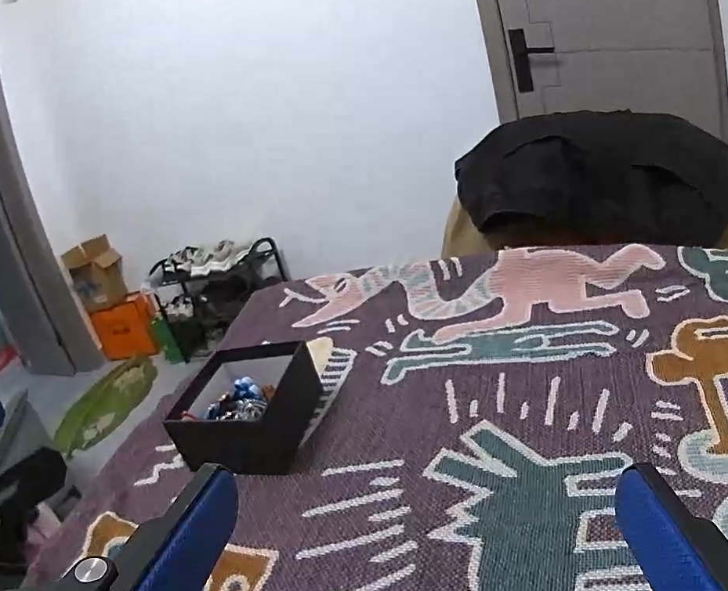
The camera is separated from point (508,305) by 20.8 inches.
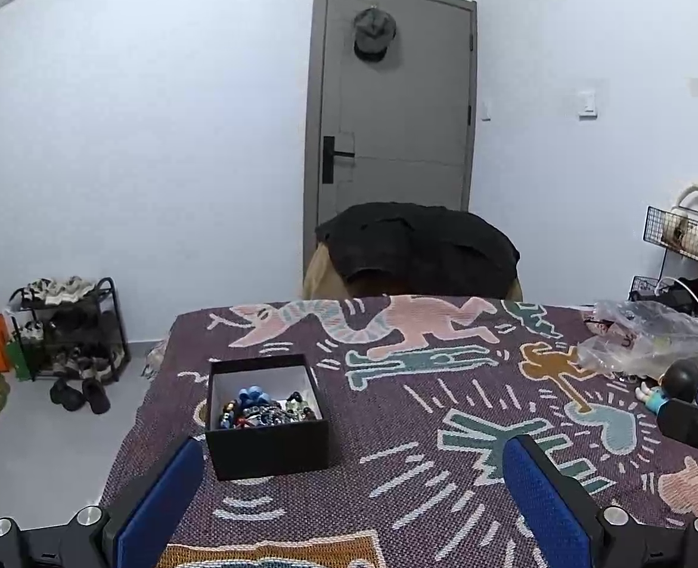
The camera is separated from the black open box located at (266,447) by 11.0 inches.
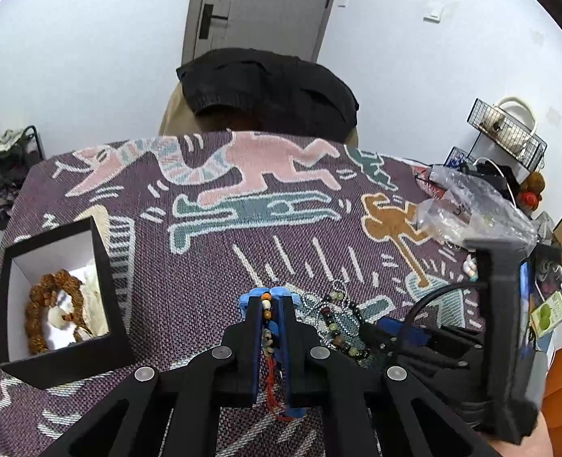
The camera is separated from point (418,51) by 30.5 inches.
